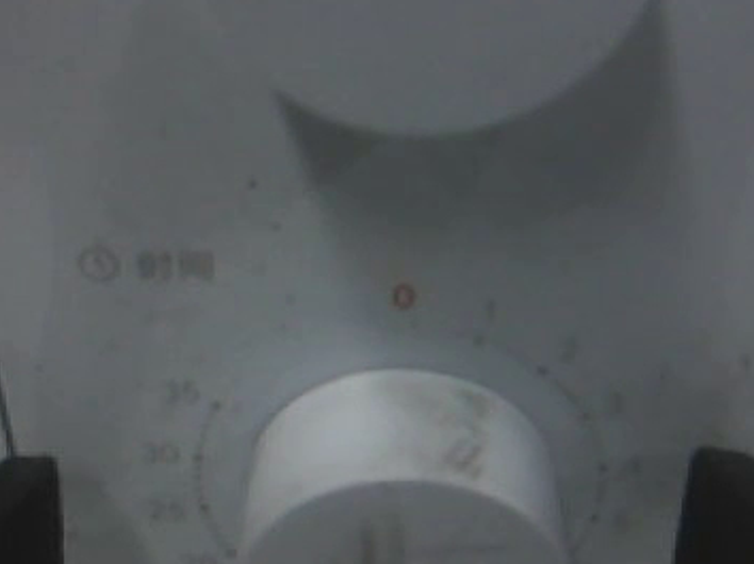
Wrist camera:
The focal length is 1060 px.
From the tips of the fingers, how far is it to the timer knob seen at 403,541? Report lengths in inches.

Around 0.4 in to the timer knob seen at 403,541.

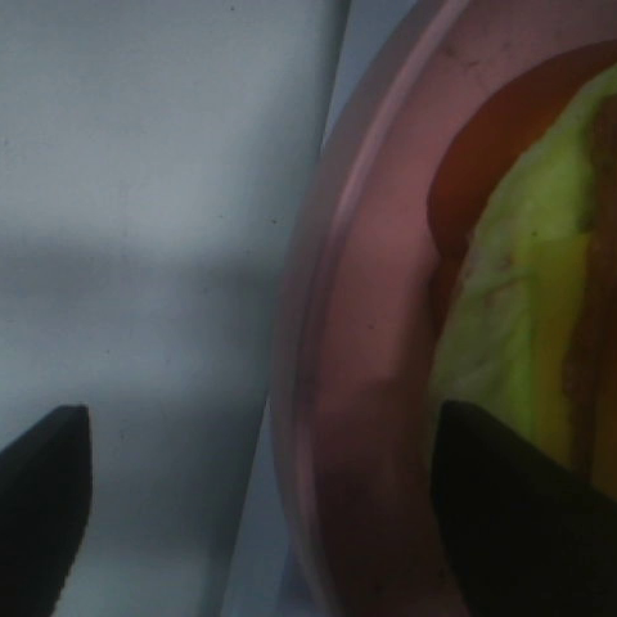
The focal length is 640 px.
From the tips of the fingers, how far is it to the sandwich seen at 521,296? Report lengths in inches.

Around 2.3 in to the sandwich seen at 521,296.

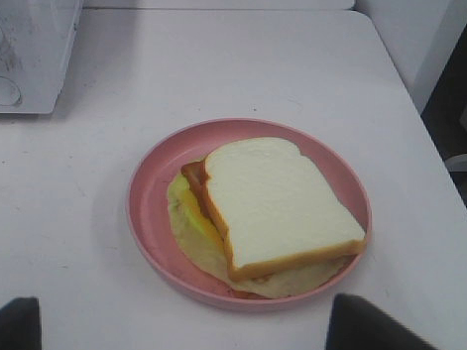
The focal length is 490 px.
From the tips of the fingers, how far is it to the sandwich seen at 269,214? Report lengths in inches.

Around 11.0 in to the sandwich seen at 269,214.

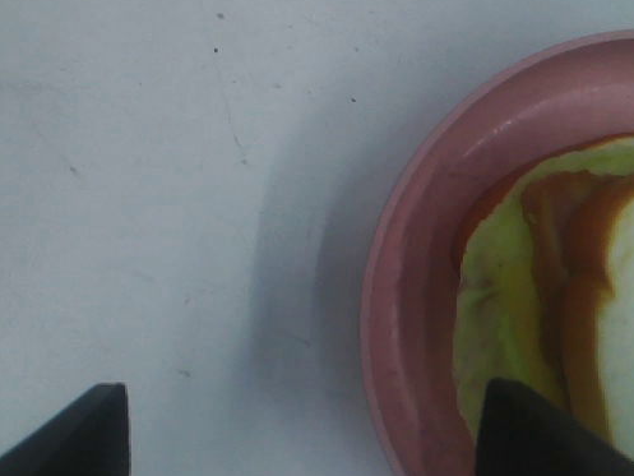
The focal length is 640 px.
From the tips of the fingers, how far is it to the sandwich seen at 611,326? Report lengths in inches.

Around 4.7 in to the sandwich seen at 611,326.

